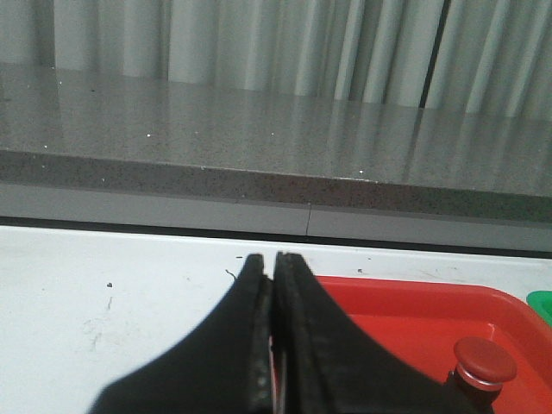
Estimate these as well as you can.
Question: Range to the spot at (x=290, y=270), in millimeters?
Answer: 107 millimeters.

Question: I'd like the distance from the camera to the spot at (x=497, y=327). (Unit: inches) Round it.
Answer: 17 inches.

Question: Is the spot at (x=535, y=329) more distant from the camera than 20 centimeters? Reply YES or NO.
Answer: YES.

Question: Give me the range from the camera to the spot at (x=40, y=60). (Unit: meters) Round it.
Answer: 1.08 meters.

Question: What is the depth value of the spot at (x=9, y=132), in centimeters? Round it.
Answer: 55 centimeters.

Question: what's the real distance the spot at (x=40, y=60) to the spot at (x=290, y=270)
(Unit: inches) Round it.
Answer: 47 inches.

